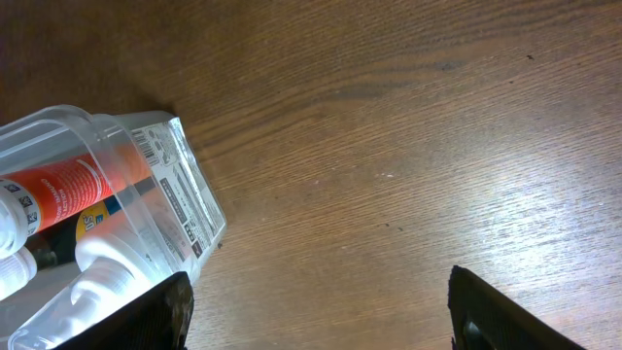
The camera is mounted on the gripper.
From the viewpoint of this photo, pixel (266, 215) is 10.3 inches away.
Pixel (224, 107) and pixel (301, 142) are 2.5 inches apart.
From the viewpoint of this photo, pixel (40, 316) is 5.6 inches away.
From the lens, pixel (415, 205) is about 9.7 inches away.
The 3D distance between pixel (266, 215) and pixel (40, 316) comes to 6.0 inches.
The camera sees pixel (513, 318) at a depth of 2.5 inches.
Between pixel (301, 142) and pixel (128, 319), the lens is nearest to pixel (128, 319).
